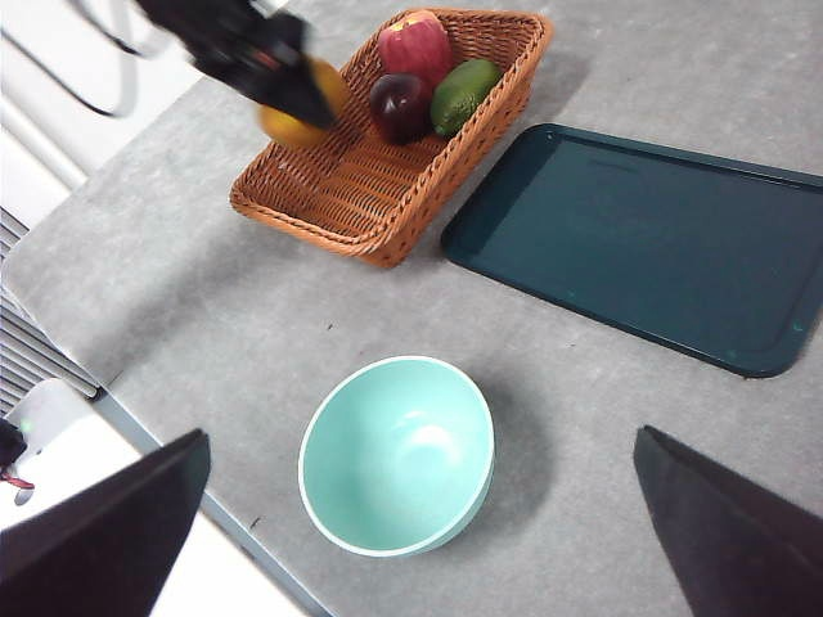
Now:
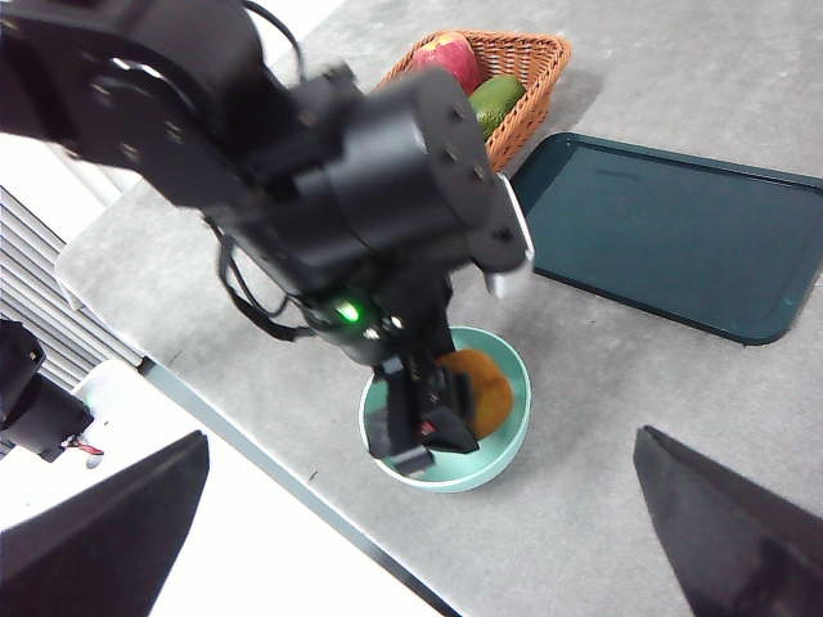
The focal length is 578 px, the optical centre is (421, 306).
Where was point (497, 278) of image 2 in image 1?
moved
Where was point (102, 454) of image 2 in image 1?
[32, 488]
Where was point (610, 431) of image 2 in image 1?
[588, 478]
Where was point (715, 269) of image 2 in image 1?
[712, 285]
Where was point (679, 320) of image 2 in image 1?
[670, 346]
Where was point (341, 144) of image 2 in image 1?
moved
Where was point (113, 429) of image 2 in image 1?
[45, 460]
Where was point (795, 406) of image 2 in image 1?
[803, 454]
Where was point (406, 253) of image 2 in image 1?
moved
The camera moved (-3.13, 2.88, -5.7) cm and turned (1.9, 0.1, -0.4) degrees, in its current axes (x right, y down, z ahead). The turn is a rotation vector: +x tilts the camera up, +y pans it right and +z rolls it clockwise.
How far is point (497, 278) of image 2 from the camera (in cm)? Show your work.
Same point in image 1: it moved, so can't triangulate
Depth ~ 26.4 cm
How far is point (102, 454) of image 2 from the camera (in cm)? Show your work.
Same point in image 1: (32, 488)
Lens distortion: small
With the camera's turn undone = (32, 488) rotated by (-1.9, -0.1, 0.4) degrees = (25, 507)
Parallax in x = 25 - 102 = -77 px
Pixels from centre = 25 - 421 = -396 px
Depth = (focal length * move right - pixels from centre * move ahead) / parallax = (578 * (-3.13) - (-396) * (-5.7)) / (-77) = (-1809.14 - 2257.2) / (-77) = -4066.34 / (-77) = 52.8 cm
